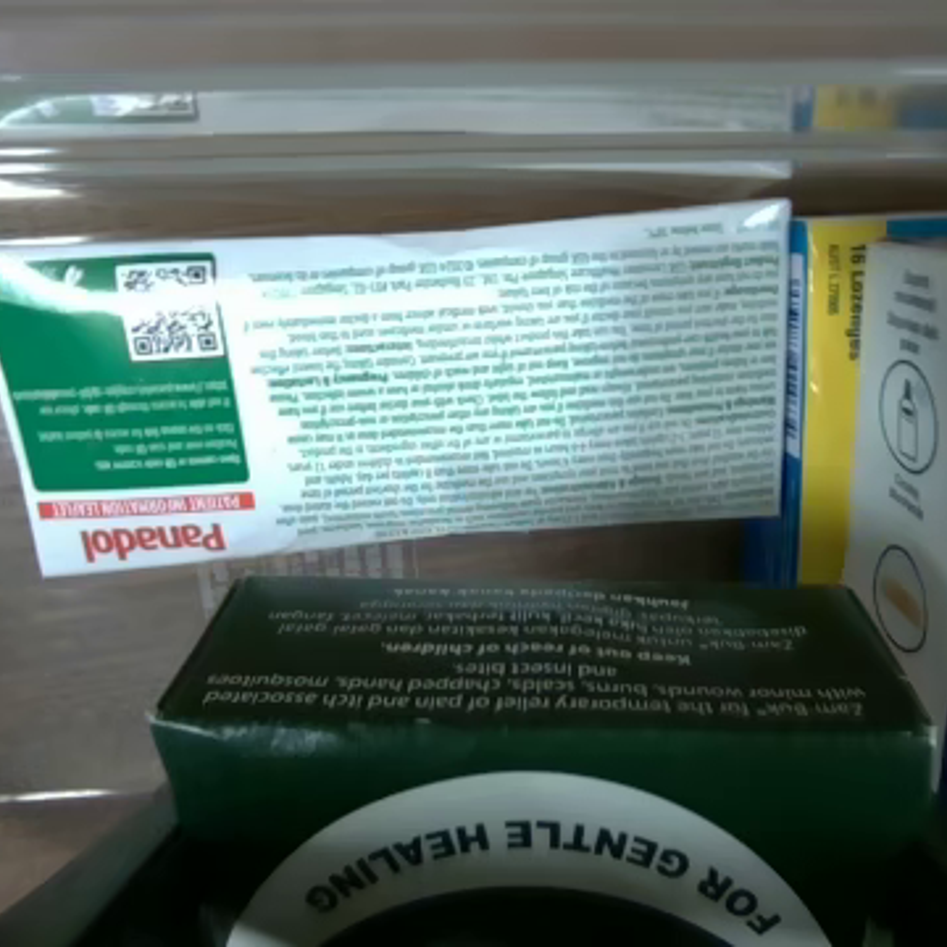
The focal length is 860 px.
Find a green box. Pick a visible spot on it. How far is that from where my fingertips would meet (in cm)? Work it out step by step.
Where the fingertips would meet: pixel (541, 777), depth ~ 9.5 cm
Green box: pixel (616, 753), depth ~ 6.6 cm
Ahead = object depth - fingertip depth = 6.6 - 9.5 = -2.9 cm
Right of the fingertips ~ 0.6 cm
Down from the fingertips ~ -1.2 cm
Total distance = sqrt(ahead**2 + right**2 + down**2) = sqrt((-2.9)**2 + 0.6**2 + (-1.2)**2) = 3.2 cm
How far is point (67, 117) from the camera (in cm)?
14.4
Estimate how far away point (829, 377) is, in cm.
12.7
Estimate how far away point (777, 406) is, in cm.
13.2
